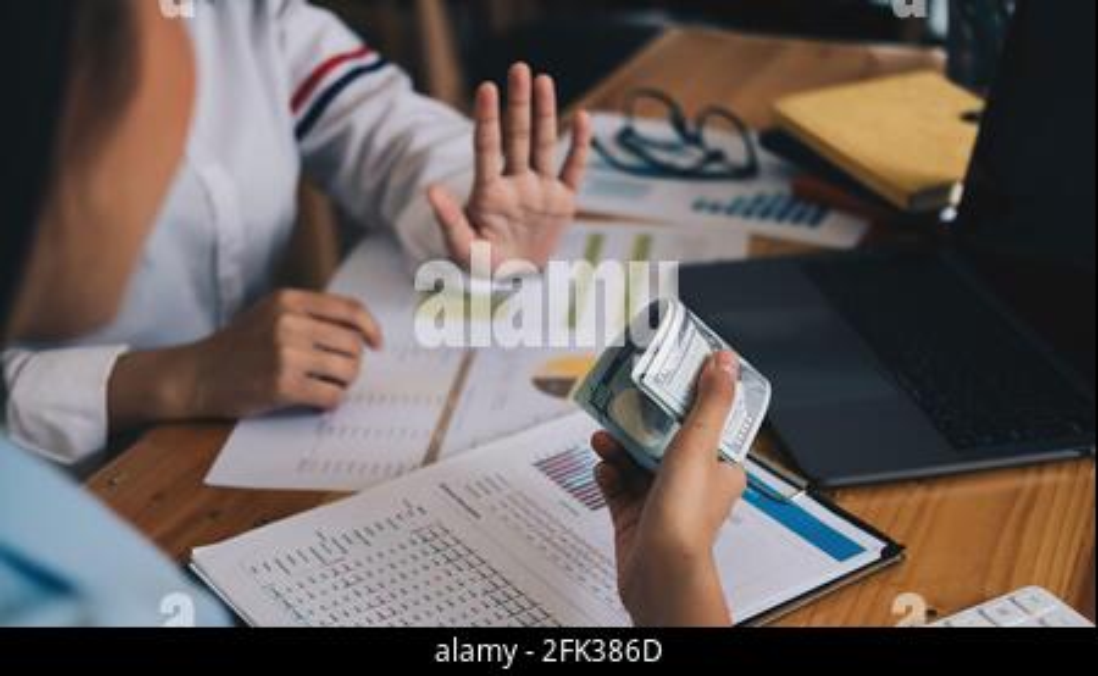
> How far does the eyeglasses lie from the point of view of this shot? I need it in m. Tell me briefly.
1.55 meters, roughly.
